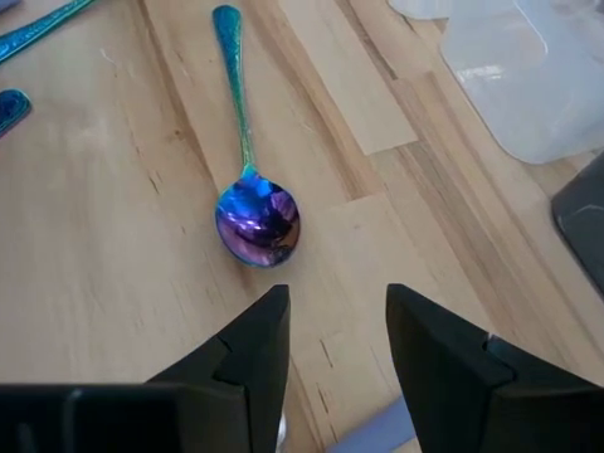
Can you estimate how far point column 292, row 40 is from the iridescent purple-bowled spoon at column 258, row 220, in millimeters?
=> 158 millimeters
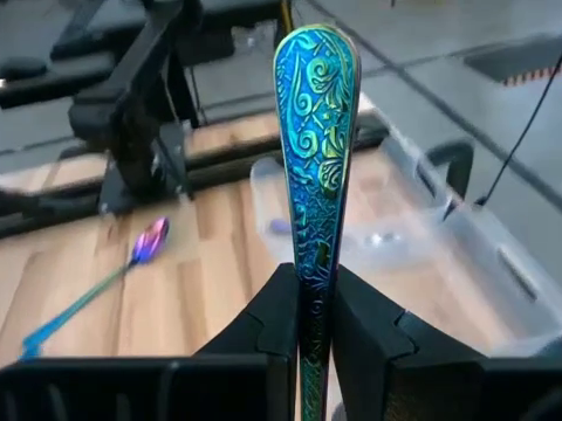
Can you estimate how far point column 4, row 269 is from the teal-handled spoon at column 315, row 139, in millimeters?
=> 557 millimeters
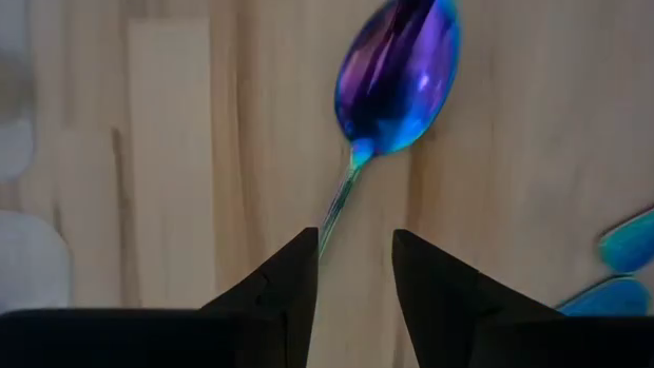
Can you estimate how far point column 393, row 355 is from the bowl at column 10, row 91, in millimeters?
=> 231 millimeters
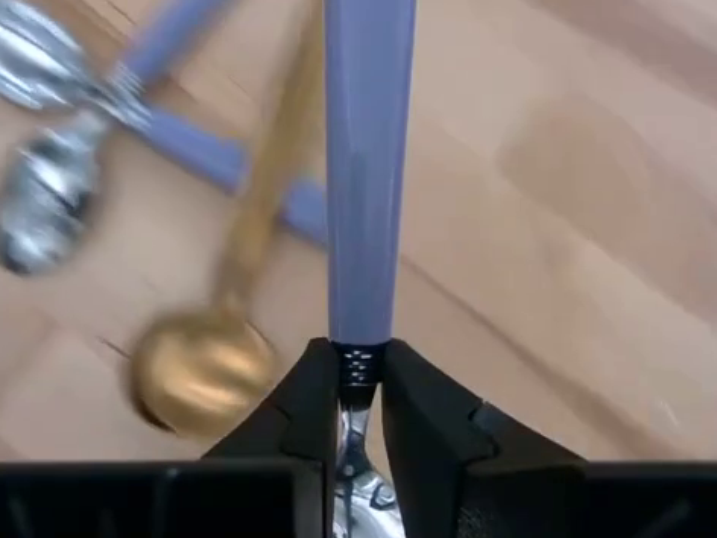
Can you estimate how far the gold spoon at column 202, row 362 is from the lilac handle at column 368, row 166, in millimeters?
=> 89 millimeters
